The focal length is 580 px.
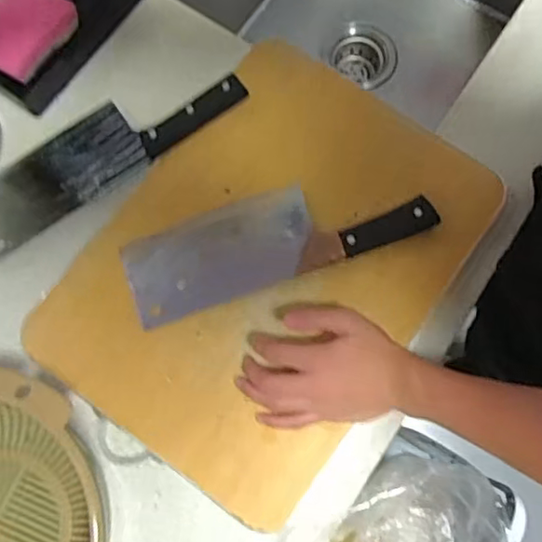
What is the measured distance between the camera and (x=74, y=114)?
0.600 m

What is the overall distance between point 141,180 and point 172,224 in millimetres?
55

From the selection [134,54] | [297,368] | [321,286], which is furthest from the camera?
[134,54]

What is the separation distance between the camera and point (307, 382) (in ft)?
1.553

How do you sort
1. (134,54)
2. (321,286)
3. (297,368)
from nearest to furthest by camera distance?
(297,368)
(321,286)
(134,54)

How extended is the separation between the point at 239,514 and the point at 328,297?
0.663ft

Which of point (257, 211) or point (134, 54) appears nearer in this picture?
point (257, 211)

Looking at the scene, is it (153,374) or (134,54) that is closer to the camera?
(153,374)

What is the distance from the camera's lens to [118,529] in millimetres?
504

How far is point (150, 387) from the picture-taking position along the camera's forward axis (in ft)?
1.696

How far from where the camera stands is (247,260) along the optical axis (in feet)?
1.776

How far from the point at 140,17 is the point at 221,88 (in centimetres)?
14.1

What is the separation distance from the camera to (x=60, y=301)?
54.2cm

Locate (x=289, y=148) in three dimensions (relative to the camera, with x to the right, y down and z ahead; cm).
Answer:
(1.8, -11.9, 56.7)

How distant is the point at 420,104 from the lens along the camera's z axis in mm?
826

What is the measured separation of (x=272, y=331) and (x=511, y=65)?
0.381m

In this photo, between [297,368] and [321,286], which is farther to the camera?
[321,286]

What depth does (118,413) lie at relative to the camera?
0.511m

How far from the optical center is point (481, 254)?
21.39 inches

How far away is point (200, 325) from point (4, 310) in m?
0.189

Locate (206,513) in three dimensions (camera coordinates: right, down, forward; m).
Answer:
(-0.056, 0.212, 0.510)

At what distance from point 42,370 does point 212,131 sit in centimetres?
27.0

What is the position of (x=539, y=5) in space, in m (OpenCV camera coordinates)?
(0.289, -0.286, 0.614)
